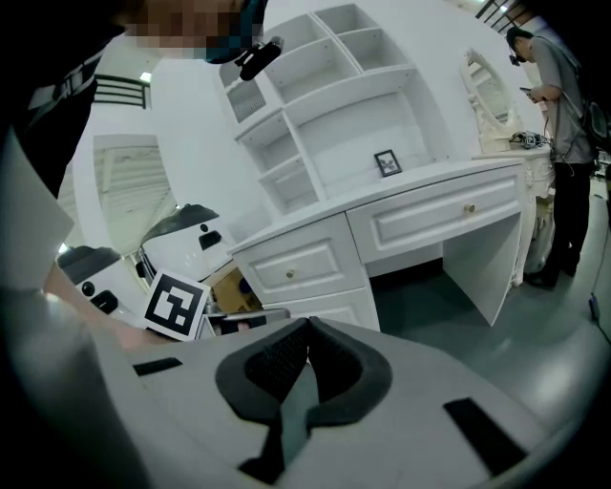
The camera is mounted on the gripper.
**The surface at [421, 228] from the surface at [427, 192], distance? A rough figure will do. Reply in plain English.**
About 0.09 meters apart.

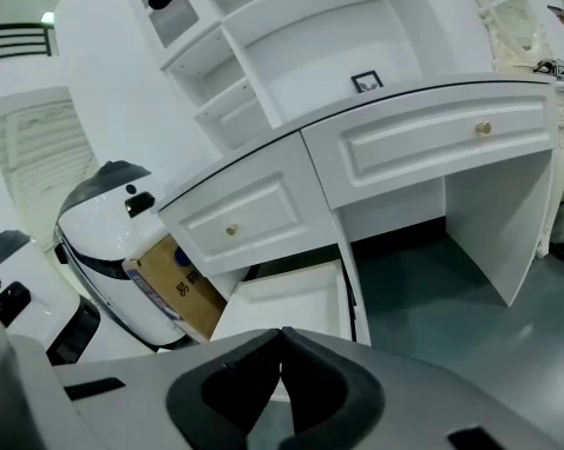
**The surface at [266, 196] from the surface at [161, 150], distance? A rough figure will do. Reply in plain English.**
About 1.07 meters apart.

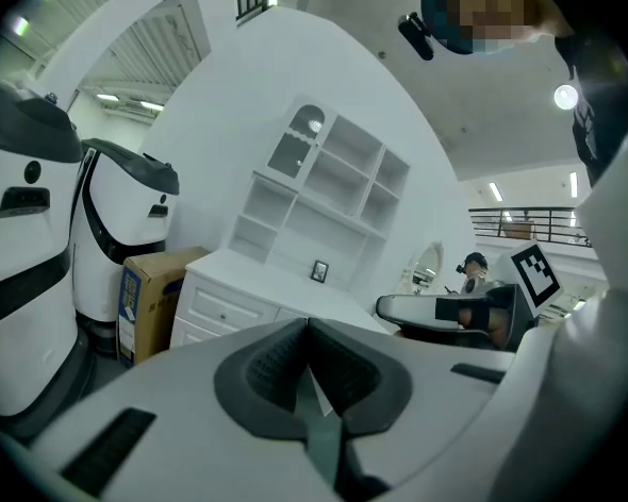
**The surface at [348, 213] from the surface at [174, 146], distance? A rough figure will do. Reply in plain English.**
About 1.51 meters apart.

